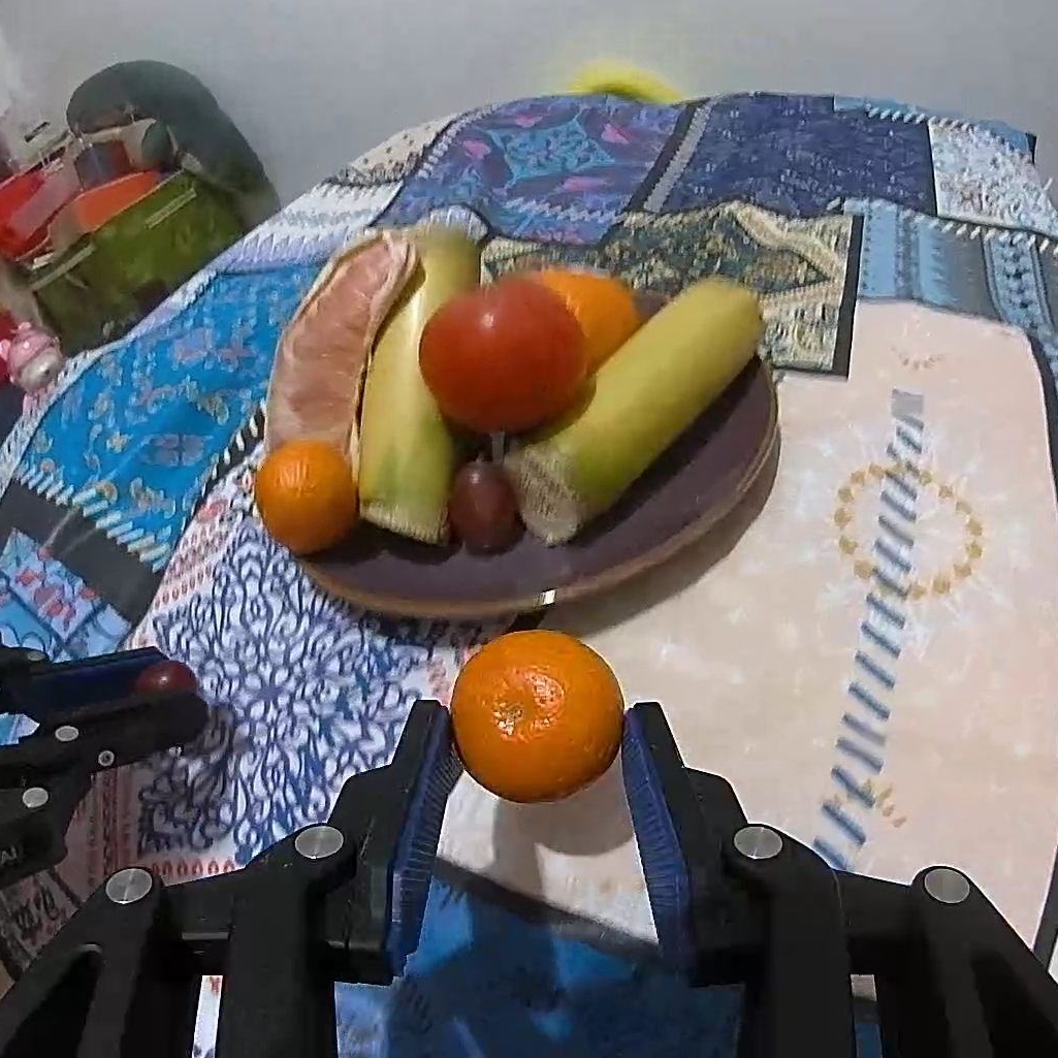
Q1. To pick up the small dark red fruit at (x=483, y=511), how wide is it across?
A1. 21 millimetres, roughly.

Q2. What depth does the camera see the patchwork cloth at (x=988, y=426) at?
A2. I'd estimate 194 millimetres.

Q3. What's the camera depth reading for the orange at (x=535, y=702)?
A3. 113 millimetres from the camera.

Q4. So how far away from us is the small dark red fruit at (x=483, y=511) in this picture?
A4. It's about 198 millimetres away.

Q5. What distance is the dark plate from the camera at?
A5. Maybe 206 millimetres.

